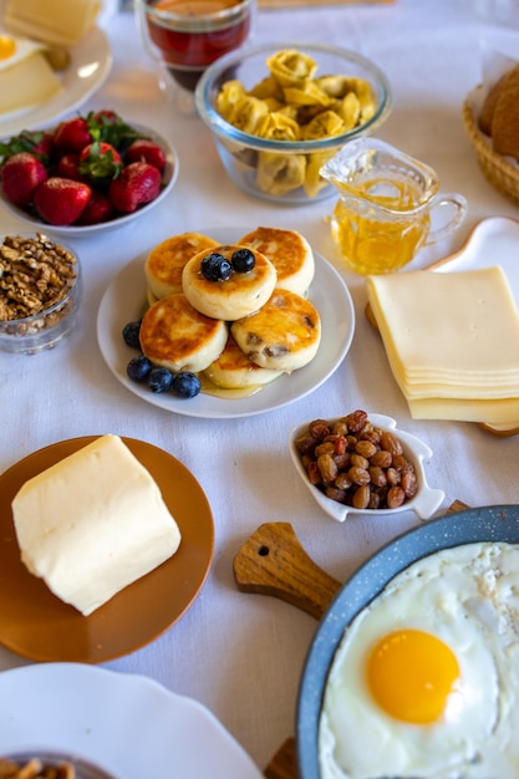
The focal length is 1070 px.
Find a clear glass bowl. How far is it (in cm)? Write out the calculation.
Position in the image: (278, 151)
Edges: (215, 146), (385, 79)
Size in the image = sqrt((385 - 215)^2 + (146 - 79)^2) = 183 px
Real size: about 15.0 cm
Depth = focal length * real size / size in the image = 1070 * 15.0 / 183 = 87.7 cm
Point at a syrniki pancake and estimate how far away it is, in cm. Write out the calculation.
Position in the image: (229, 290)
Edges: (183, 288), (275, 284)
Size in the image = sqrt((275 - 183)^2 + (288 - 284)^2) = 92 px
Real size: about 6.2 cm
Depth = focal length * real size / size in the image = 1070 * 6.2 / 92 = 72.1 cm
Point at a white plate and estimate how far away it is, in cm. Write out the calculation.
Position in the image: (269, 395)
Edges: (97, 337), (349, 342)
Size in the image = sqrt((349 - 97)^2 + (342 - 337)^2) = 252 px
Real size: about 18.1 cm
Depth = focal length * real size / size in the image = 1070 * 18.1 / 252 = 76.9 cm
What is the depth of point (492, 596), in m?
0.632
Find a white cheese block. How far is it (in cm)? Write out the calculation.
Position in the image: (93, 524)
Edges: (47, 585), (140, 463)
Size in the image = sqrt((140 - 47)^2 + (585 - 463)^2) = 153 px
Real size: about 9.0 cm
Depth = focal length * real size / size in the image = 1070 * 9.0 / 153 = 62.9 cm
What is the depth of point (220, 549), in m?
0.682
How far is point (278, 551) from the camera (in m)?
0.666
